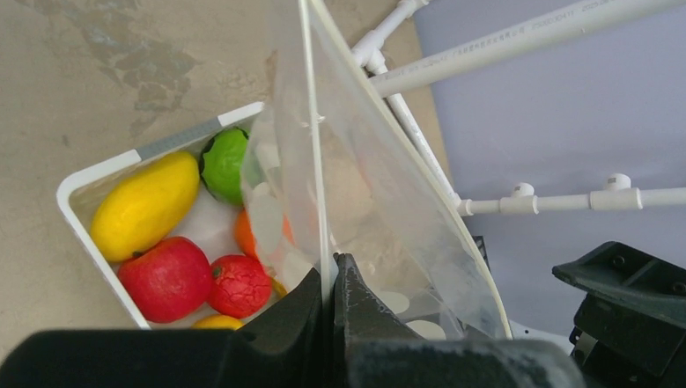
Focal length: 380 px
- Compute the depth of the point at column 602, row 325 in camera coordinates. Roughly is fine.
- 9 inches
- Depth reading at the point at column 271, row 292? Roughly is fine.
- 18 inches
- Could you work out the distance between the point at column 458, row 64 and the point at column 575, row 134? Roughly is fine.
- 18 inches
